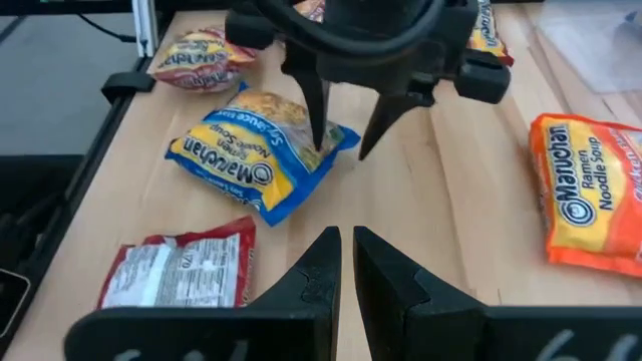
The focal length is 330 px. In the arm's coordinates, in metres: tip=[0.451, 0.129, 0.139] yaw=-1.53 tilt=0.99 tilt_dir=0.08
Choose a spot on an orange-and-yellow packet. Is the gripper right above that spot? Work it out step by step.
Orange-and-yellow packet: at (587, 150)
Where the gripper would land: (344, 332)
Offset right in the picture ≈ 0.205 m
Offset up in the picture ≈ 0.129 m
Picture right, in the arm's axes = (cos(yaw), sin(yaw)) = (cos(-1.53), sin(-1.53)) = (0.041, -0.999)
Picture up, in the arm's axes = (-sin(yaw), cos(yaw)) = (0.999, 0.041)
Move = offset right * picture right + offset up * picture up = 0.205 * (0.041, -0.999) + 0.129 * (0.999, 0.041) = (0.137, -0.200) m
Goal = tip + move = (0.451, 0.129) + (0.137, -0.200) = (0.588, -0.071) m
Distance to move = sqrt(0.137^2 + (-0.200)^2) = 0.242 m
Lined up (within 0.02 m)? 0.242 >= 0.02, so no
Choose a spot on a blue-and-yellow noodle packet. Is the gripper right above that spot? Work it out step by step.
Blue-and-yellow noodle packet: at (246, 150)
Where the gripper would land: (344, 332)
Offset right in the picture ≈ -0.076 m
Offset up in the picture ≈ 0.132 m
Picture right, in the arm's axes = (cos(yaw), sin(yaw)) = (cos(-1.53), sin(-1.53)) = (0.041, -0.999)
Picture up, in the arm's axes = (-sin(yaw), cos(yaw)) = (0.999, 0.041)
Move = offset right * picture right + offset up * picture up = -0.076 * (0.041, -0.999) + 0.132 * (0.999, 0.041) = (0.129, 0.081) m
Goal = tip + move = (0.451, 0.129) + (0.129, 0.081) = (0.580, 0.210) m
Distance to move = sqrt(0.129^2 + 0.081^2) = 0.152 m
Lined up (within 0.02 m)? 0.152 >= 0.02, so no
